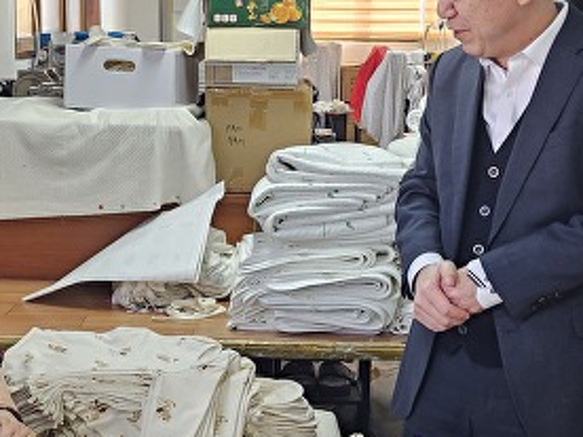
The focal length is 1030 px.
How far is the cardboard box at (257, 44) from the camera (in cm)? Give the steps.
Edge pixels: (204, 44), (300, 44)
True span ≈ 29.3 cm
Span in the image = 300 - 204 = 96 px
Distance from the camera = focal length * true span / span in the image = 1030 * 29.3 / 96 = 314.4 cm
